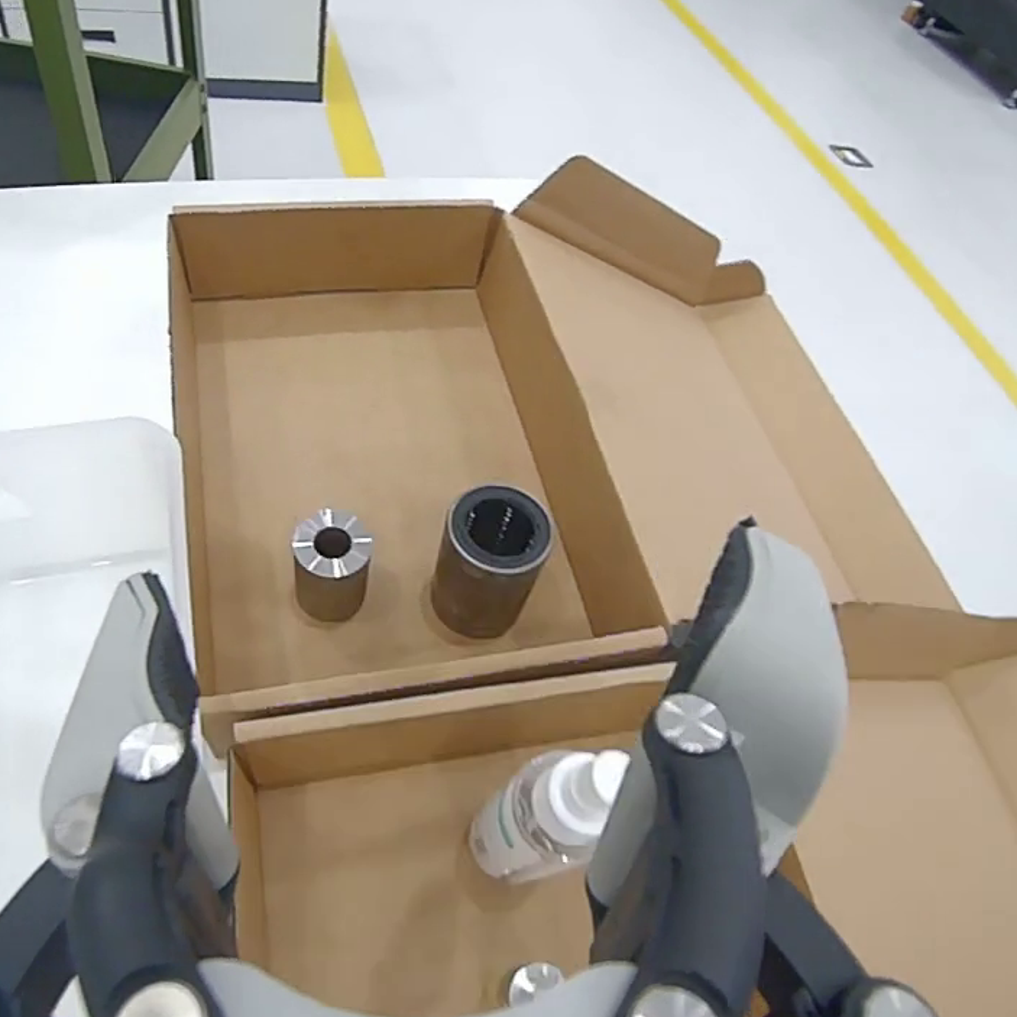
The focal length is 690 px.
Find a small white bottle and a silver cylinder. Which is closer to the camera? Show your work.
Small white bottle: pixel (549, 807), depth ≈ 22.5 cm
Silver cylinder: pixel (333, 563), depth ≈ 32.9 cm
Depths: 22.5 < 32.9
Closer: small white bottle
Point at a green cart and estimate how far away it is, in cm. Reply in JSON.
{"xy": [45, 39], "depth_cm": 55.7}
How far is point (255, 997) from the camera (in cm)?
6.1
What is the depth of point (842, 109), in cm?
226.1
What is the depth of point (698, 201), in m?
1.76
